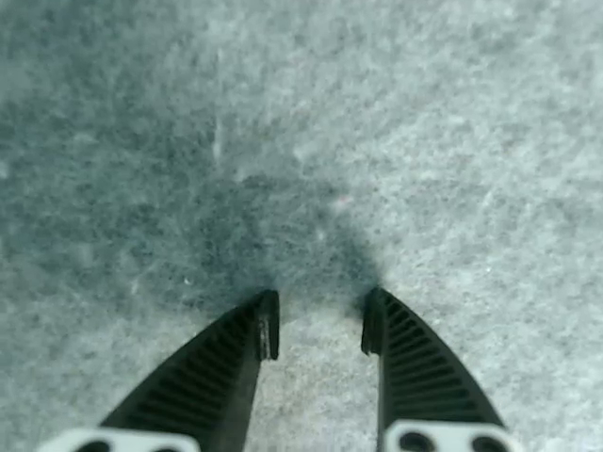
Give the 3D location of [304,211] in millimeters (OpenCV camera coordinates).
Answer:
(-1, -4, 113)

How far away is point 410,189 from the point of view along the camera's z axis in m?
0.11

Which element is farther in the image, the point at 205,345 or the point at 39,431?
the point at 39,431

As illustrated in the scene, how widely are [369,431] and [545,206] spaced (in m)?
0.08

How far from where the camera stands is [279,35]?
10.3 centimetres

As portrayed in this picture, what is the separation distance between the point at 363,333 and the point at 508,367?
45 millimetres

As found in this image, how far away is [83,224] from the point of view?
11.5 centimetres

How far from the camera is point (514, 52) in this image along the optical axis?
10.4cm

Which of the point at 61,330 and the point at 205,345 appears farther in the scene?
the point at 61,330

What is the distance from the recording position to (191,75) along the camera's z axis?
0.11m

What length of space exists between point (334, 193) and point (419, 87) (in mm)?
34

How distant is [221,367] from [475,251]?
0.07 metres

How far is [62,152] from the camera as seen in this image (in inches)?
4.36

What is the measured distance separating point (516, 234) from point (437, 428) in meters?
0.06

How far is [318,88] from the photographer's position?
106mm

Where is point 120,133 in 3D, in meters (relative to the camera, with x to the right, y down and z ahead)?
(-0.049, -0.024, 0.110)

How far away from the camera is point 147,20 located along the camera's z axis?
0.338 ft

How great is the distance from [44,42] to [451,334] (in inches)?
5.21

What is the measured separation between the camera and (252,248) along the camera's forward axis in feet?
0.38

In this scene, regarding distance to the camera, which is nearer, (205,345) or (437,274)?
(205,345)

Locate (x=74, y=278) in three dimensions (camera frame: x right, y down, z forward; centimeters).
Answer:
(-6.5, 1.4, 11.8)
